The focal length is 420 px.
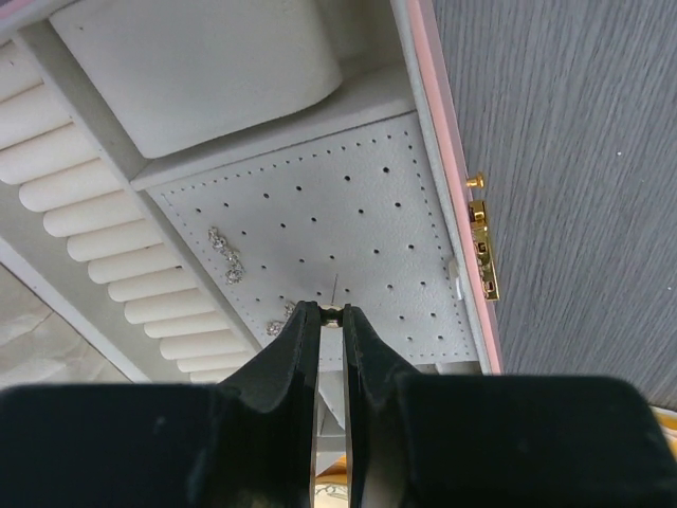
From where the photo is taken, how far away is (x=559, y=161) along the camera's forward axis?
18.5 centimetres

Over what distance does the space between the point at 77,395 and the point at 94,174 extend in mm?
140

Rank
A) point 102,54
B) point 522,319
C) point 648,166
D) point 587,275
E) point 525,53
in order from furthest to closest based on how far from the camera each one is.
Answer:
point 522,319, point 587,275, point 648,166, point 525,53, point 102,54

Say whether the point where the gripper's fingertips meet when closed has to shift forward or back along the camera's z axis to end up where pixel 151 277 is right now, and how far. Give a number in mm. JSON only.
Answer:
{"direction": "forward", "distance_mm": 34}

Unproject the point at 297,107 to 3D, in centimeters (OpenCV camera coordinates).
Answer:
(-1.1, -4.1, 11.3)

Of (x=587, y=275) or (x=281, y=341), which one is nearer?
(x=281, y=341)

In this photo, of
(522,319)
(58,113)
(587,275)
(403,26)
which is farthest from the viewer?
(522,319)

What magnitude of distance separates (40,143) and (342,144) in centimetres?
11.1

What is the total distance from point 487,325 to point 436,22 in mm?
113

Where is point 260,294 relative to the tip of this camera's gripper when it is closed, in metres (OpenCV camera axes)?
(-0.028, -0.003, 0.017)

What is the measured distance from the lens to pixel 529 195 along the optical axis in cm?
19.9

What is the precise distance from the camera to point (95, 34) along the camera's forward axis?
0.11 m

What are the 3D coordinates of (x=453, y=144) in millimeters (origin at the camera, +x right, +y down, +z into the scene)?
(33, -32, 120)

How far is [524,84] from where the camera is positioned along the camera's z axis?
0.17 metres

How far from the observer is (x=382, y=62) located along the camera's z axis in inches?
4.64

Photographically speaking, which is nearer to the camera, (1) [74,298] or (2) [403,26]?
(2) [403,26]

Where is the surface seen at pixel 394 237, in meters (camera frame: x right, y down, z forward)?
(0.017, -0.006, 0.133)

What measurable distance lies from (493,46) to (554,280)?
134mm

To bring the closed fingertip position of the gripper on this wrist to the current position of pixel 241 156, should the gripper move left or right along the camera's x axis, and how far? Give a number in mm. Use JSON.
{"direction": "left", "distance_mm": 26}

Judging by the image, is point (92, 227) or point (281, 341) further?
point (92, 227)

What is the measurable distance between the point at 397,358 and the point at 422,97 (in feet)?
0.19

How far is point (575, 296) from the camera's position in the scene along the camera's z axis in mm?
236

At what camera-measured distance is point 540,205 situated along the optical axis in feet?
0.66

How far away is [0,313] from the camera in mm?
171

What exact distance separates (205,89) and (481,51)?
0.11m

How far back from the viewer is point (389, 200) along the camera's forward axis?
12.4 cm

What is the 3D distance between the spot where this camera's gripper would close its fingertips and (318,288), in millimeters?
10
